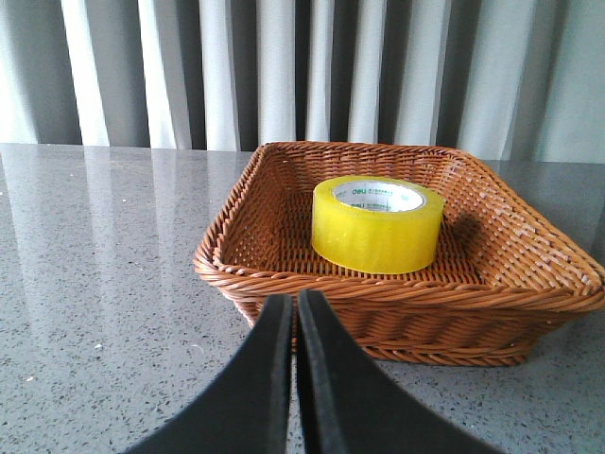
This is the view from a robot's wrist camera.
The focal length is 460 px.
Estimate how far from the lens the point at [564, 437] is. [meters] Roughly 0.245 meters.
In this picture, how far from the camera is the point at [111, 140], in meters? Roughly 0.769 meters.
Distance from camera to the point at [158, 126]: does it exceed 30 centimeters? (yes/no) Yes.
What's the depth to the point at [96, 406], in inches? Roughly 10.2 inches.
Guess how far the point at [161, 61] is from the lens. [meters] Roughly 0.712 meters.
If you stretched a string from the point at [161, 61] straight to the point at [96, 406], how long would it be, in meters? Roughly 0.571 meters.
